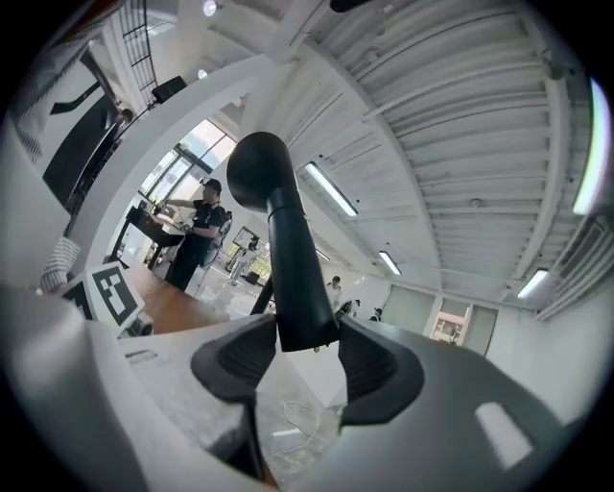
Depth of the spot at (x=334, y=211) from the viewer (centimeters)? approx. 329.8 cm
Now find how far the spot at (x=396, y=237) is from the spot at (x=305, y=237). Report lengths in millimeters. approx. 3295 mm
